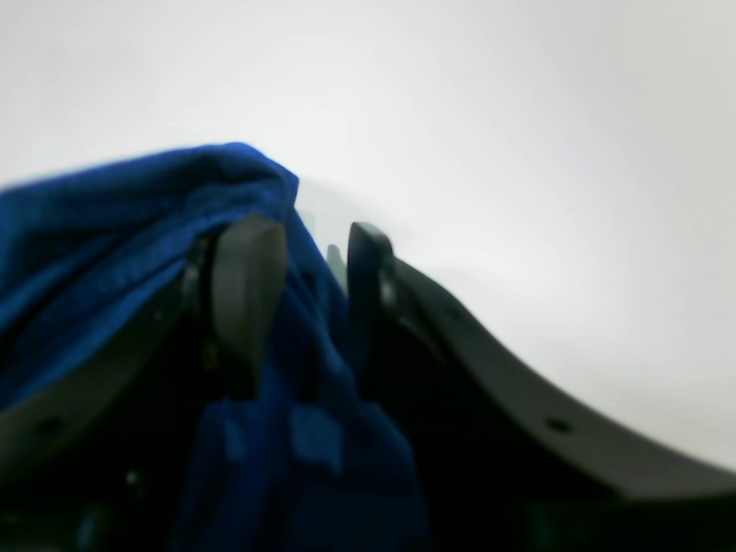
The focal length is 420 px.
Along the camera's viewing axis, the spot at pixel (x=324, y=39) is 5.8 inches out.
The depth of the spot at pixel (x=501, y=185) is 5.6 inches.
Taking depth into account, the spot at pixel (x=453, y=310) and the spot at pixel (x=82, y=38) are 7.0 inches apart.
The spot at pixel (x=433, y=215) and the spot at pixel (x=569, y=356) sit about 2.4 inches from each other.
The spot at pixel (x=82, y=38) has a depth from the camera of 6.1 inches.
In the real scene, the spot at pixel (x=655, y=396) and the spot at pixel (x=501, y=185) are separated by 3.1 inches, point to point.
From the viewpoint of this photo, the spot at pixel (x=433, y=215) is 5.6 inches away.
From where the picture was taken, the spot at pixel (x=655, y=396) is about 5.2 inches away.
